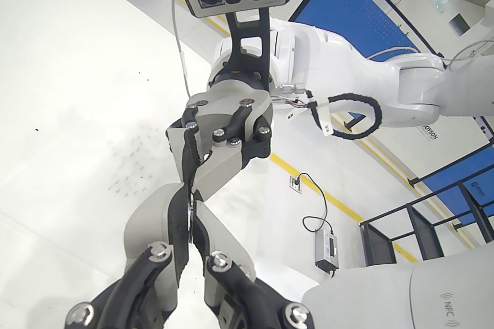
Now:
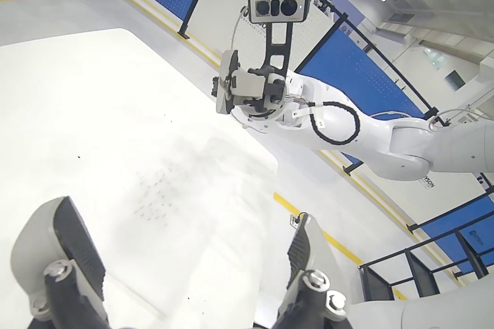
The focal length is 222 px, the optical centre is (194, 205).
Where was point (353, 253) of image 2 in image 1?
[353, 211]
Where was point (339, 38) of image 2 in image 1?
out of view
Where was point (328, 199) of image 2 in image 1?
[328, 157]
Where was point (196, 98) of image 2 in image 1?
[176, 51]
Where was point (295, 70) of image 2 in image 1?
[290, 18]
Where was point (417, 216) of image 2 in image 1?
[419, 170]
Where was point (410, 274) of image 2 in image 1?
[410, 229]
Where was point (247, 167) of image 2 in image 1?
hidden
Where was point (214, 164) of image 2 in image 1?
hidden
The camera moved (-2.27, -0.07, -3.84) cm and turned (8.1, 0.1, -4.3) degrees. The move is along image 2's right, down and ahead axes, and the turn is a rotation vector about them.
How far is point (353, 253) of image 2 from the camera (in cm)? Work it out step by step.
Match in image 1: (353, 211)
Lens distortion: small
With the camera's turn undone = (353, 211) rotated by (-8.1, -0.1, 4.3) degrees = (353, 255)
Parallax in y = 255 - 253 = 2 px, too small to triangulate
Depth by eye: about 215.8 cm
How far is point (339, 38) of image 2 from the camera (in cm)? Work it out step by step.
Match in image 1: out of view, so can't triangulate
Depth by eye: about 235.6 cm
